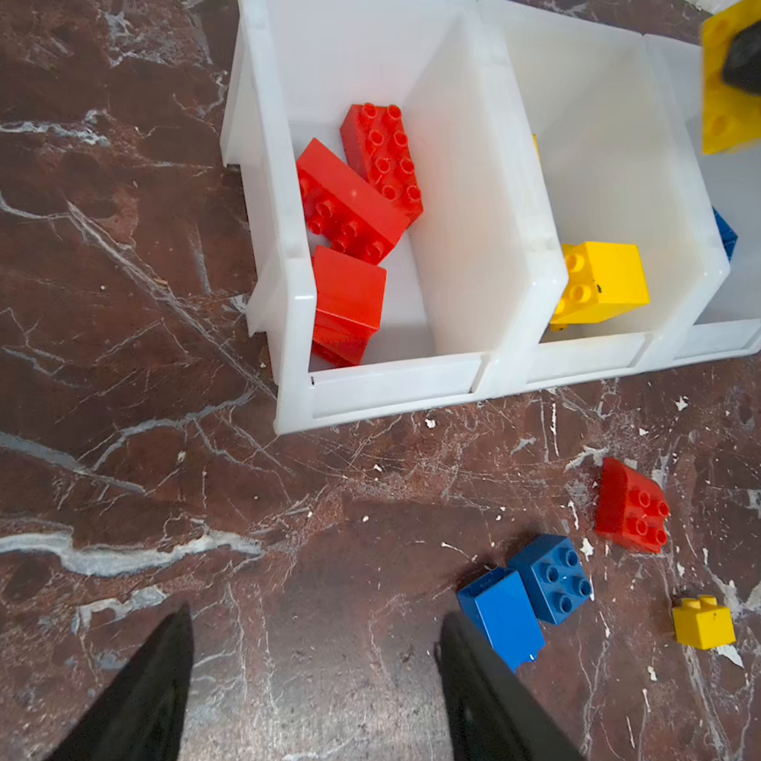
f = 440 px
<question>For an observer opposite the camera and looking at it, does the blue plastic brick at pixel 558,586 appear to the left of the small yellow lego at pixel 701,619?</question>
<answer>No.</answer>
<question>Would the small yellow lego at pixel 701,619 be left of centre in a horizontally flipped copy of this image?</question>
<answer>Yes.</answer>
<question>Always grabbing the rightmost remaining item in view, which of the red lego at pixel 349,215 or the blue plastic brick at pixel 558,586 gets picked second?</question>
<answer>The red lego.</answer>
